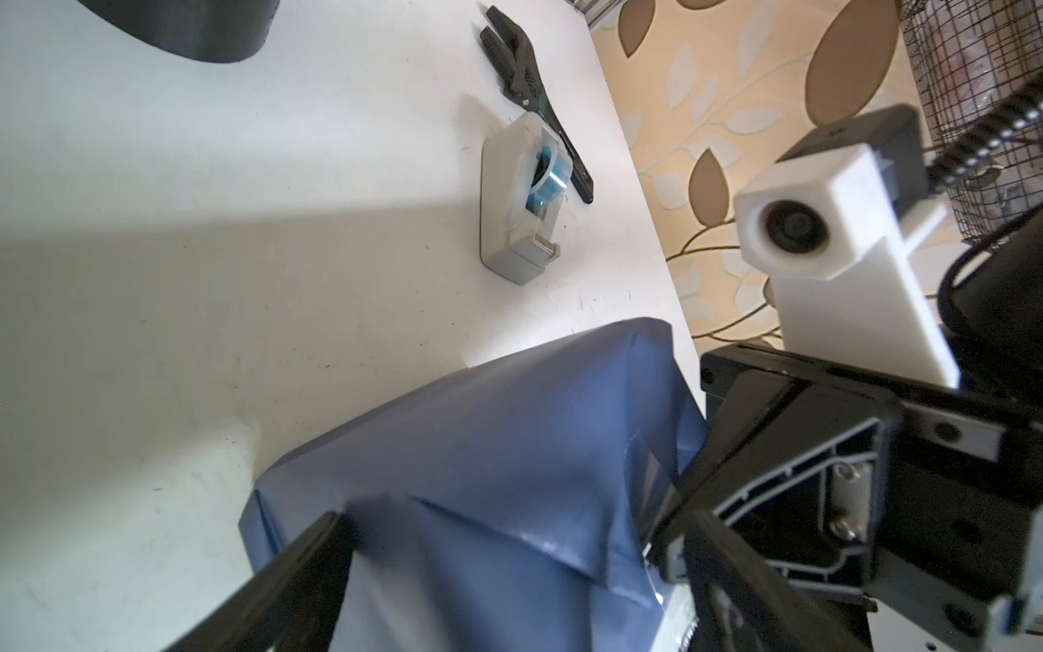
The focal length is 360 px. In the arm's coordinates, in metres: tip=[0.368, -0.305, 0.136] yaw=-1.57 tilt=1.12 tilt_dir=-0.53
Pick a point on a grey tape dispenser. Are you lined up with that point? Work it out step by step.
Grey tape dispenser: pixel (522, 197)
Where the gripper would land if lowered vertically: (517, 535)
Error right in the picture ≈ 0.078 m
Error up in the picture ≈ 0.200 m
Picture right, in the arm's axes = (cos(yaw), sin(yaw)) = (cos(-1.57), sin(-1.57)) = (0.001, -1.000)
Picture up, in the arm's axes = (-sin(yaw), cos(yaw)) = (1.000, 0.001)
Move = error right × picture right + error up × picture up = 0.078 × (0.001, -1.000) + 0.200 × (1.000, 0.001) = (0.200, -0.078) m
Goal = tip + move = (0.368, -0.305) + (0.200, -0.078) = (0.568, -0.383) m
Distance to move = √(0.200² + (-0.078)²) = 0.215 m
Lined up (within 0.02 m)? 0.215 ≥ 0.02, so no
